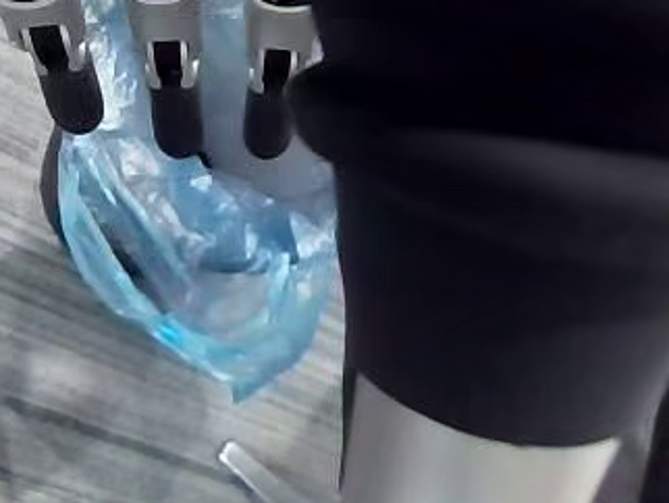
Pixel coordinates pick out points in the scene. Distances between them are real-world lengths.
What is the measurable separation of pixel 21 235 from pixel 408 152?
1.862 ft

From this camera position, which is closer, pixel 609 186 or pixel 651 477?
pixel 609 186

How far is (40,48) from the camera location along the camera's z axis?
0.474 feet

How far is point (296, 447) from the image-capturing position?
0.67 m

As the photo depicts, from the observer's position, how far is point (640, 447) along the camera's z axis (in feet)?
3.05

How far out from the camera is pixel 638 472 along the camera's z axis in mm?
923

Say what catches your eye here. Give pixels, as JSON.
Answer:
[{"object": "blue bag", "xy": [185, 271]}]

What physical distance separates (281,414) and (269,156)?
534 millimetres

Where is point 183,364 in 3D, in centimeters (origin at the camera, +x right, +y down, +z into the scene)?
(-15.1, 11.3, 61.3)

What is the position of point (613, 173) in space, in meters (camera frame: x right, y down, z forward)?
(0.020, -0.006, 0.046)

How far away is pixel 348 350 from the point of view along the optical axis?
0.243ft

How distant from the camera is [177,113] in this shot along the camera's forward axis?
18.3 centimetres

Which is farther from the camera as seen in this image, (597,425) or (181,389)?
(181,389)

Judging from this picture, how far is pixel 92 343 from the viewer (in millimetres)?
568

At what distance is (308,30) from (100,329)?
505 mm

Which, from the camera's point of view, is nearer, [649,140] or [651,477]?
[649,140]

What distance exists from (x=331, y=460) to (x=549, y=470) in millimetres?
670

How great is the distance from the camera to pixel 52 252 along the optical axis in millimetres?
553
